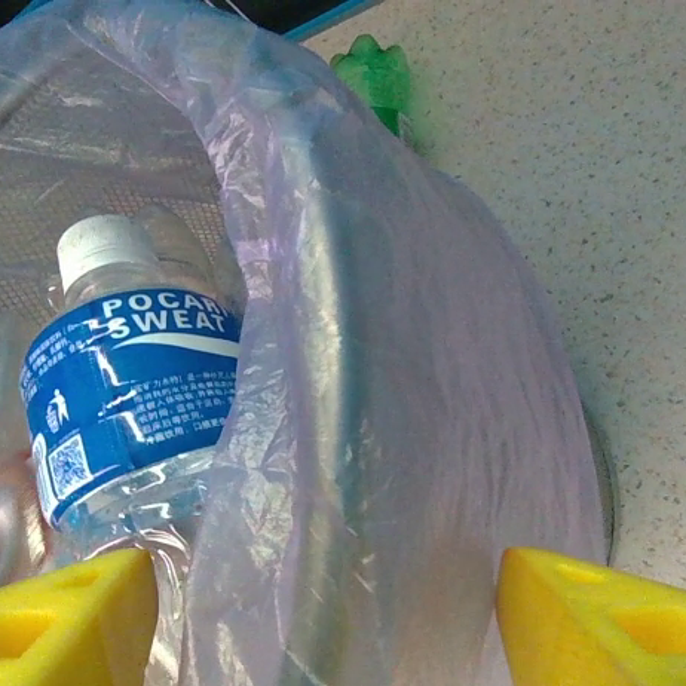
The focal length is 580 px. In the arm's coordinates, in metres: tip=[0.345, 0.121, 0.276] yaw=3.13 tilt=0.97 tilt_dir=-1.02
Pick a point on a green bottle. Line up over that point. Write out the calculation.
Green bottle: pixel (376, 73)
Spot straight below the gripper: (325, 578)
Error right in the image ≈ -0.108 m (measured parallel to the ground, though from here the point appears right of the landing spot)
Error up in the image ≈ 0.326 m
Image right, in the arm's axes = (cos(yaw), sin(yaw)) = (cos(3.13), sin(3.13)) = (-1.000, 0.012)
Image up, in the arm's axes = (-sin(yaw), cos(yaw)) = (-0.012, -1.000)
Move = error right · image right + error up · image up = -0.108 · (-1.000, 0.012) + 0.326 · (-0.012, -1.000) = (0.104, -0.327) m
Target = tip + move = (0.345, 0.121) + (0.104, -0.327) = (0.449, -0.206) m
Length of the move = √(0.104² + (-0.327)²) = 0.343 m
Lined up to begin with (within 0.02 m)? 0.343 ≥ 0.02, so no
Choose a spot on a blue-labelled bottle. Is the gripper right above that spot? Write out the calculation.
Blue-labelled bottle: pixel (128, 379)
Spot straight below the gripper: (325, 578)
Error right in the image ≈ -0.054 m
Error up in the image ≈ 0.042 m
Image right, in the arm's axes = (cos(yaw), sin(yaw)) = (cos(3.13), sin(3.13)) = (-1.000, 0.012)
Image up, in the arm's axes = (-sin(yaw), cos(yaw)) = (-0.012, -1.000)
Move = error right · image right + error up · image up = -0.054 · (-1.000, 0.012) + 0.042 · (-0.012, -1.000) = (0.053, -0.043) m
Target = tip + move = (0.345, 0.121) + (0.053, -0.043) = (0.398, 0.078) m
Length of the move = √(0.053² + (-0.043)²) = 0.068 m
Lined up (within 0.02 m)? 0.068 ≥ 0.02, so no
